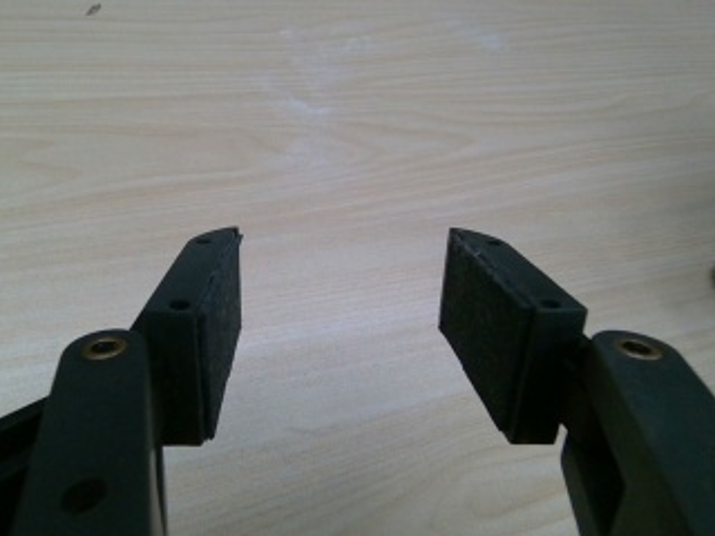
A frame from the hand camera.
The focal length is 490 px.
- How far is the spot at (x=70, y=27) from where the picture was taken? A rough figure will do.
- 0.26 metres
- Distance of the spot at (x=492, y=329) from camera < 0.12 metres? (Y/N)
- Y
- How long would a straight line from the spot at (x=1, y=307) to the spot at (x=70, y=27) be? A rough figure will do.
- 0.19 metres
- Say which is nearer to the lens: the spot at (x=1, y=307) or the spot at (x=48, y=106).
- the spot at (x=1, y=307)
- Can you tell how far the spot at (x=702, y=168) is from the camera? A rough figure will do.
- 0.31 metres
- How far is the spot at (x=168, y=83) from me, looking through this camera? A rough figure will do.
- 0.25 metres
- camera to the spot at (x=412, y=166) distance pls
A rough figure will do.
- 0.25 metres
